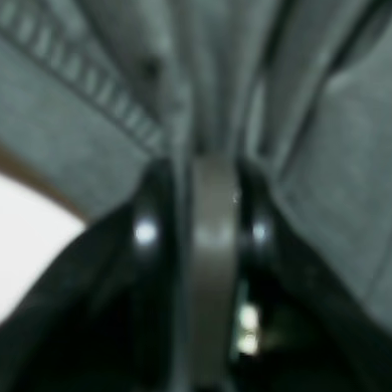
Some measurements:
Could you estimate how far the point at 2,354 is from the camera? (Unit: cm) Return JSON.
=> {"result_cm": 6.8}
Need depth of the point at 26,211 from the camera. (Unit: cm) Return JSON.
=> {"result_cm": 12.5}
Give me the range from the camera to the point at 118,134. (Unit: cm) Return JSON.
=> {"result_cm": 12.2}
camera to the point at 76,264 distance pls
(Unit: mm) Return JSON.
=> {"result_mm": 90}
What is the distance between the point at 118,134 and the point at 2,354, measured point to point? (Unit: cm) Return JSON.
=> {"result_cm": 6.4}
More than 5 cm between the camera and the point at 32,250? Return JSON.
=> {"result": true}
